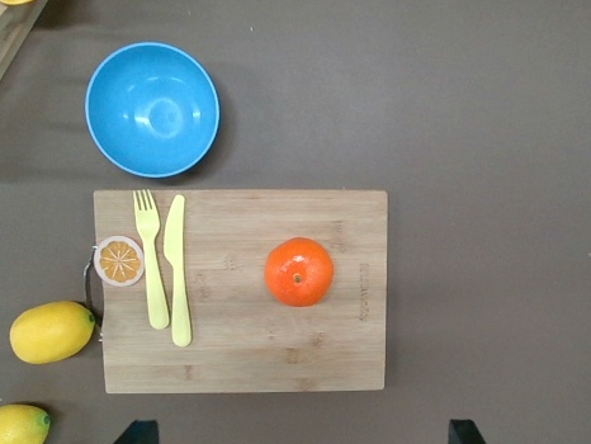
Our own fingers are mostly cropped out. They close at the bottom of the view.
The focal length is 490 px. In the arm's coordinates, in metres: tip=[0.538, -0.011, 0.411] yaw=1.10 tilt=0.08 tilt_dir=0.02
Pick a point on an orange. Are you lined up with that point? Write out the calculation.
Orange: pixel (299, 270)
Where the gripper would land: (314, 251)
Error right in the image ≈ -0.016 m
Error up in the image ≈ -0.018 m
Image right, in the arm's axes = (cos(yaw), sin(yaw)) = (cos(1.10), sin(1.10)) = (0.454, 0.891)
Image up, in the arm's axes = (-sin(yaw), cos(yaw)) = (-0.891, 0.454)
Move = error right · image right + error up · image up = -0.016 · (0.454, 0.891) + (-0.018) · (-0.891, 0.454) = (0.009, -0.022) m
Target = tip + move = (0.538, -0.011) + (0.009, -0.022) = (0.547, -0.033) m
Length of the move = √(0.009² + (-0.022)²) = 0.024 m
Lined up (within 0.02 m)? 0.024 ≥ 0.02, so no
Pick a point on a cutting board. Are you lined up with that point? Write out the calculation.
Cutting board: pixel (254, 344)
Where the gripper would land: (314, 251)
Error right in the image ≈ -0.073 m
Error up in the image ≈ -0.116 m
Image right, in the arm's axes = (cos(yaw), sin(yaw)) = (cos(1.10), sin(1.10)) = (0.454, 0.891)
Image up, in the arm's axes = (-sin(yaw), cos(yaw)) = (-0.891, 0.454)
Move = error right · image right + error up · image up = -0.073 · (0.454, 0.891) + (-0.116) · (-0.891, 0.454) = (0.070, -0.118) m
Target = tip + move = (0.538, -0.011) + (0.070, -0.118) = (0.608, -0.129) m
Length of the move = √(0.070² + (-0.118)²) = 0.137 m
Lined up (within 0.02 m)? 0.137 ≥ 0.02, so no
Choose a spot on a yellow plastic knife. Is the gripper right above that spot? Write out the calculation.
Yellow plastic knife: pixel (173, 240)
Where the gripper would land: (314, 251)
Error right in the image ≈ -0.159 m
Error up in the image ≈ 0.010 m
Image right, in the arm's axes = (cos(yaw), sin(yaw)) = (cos(1.10), sin(1.10)) = (0.454, 0.891)
Image up, in the arm's axes = (-sin(yaw), cos(yaw)) = (-0.891, 0.454)
Move = error right · image right + error up · image up = -0.159 · (0.454, 0.891) + 0.010 · (-0.891, 0.454) = (-0.081, -0.137) m
Target = tip + move = (0.538, -0.011) + (-0.081, -0.137) = (0.457, -0.148) m
Length of the move = √((-0.081)² + (-0.137)²) = 0.159 m
Lined up (within 0.02 m)? 0.159 ≥ 0.02, so no
